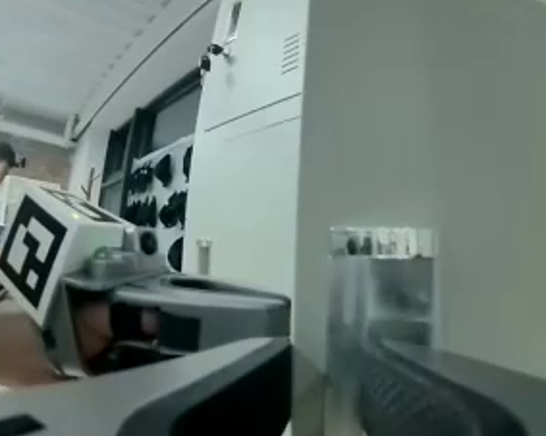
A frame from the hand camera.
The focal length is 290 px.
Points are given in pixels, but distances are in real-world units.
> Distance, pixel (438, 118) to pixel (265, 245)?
Around 27.2 cm
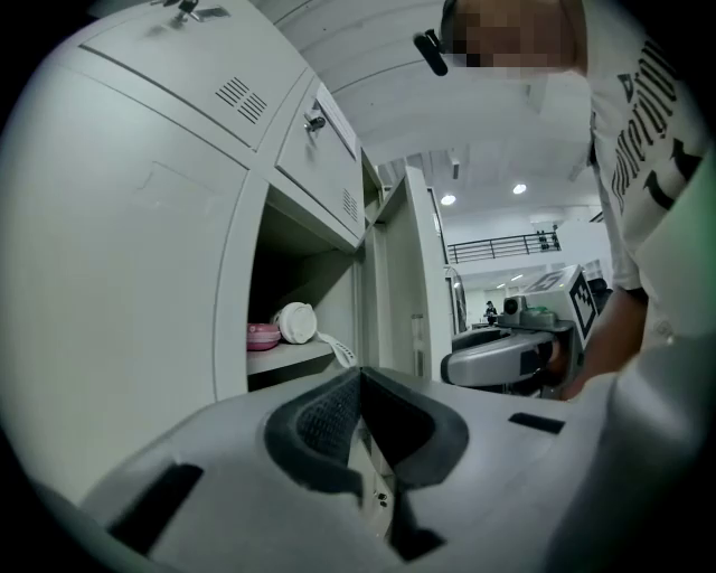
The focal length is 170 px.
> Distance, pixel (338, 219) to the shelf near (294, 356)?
Around 26.0 cm
